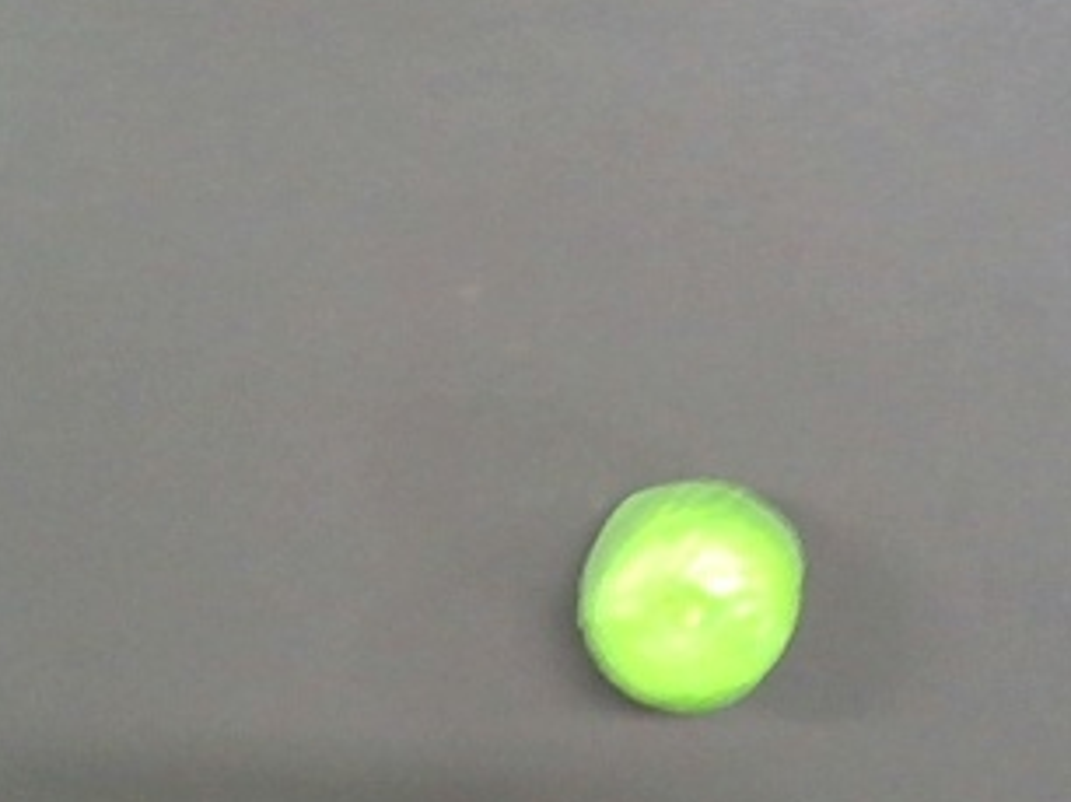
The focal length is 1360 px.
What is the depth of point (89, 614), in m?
0.493
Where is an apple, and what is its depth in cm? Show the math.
Location: (691, 597)
Edge pixels: (638, 701), (744, 488)
Apparent span = √((744 - 638)² + (701 - 488)²) = 238 px
Physical span ≈ 7.4 cm
Distance from the camera = focal length · physical span / apparent span = 1360 · 7.4 / 238 = 42.3 cm
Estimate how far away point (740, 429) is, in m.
0.473
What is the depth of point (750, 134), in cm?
46.1
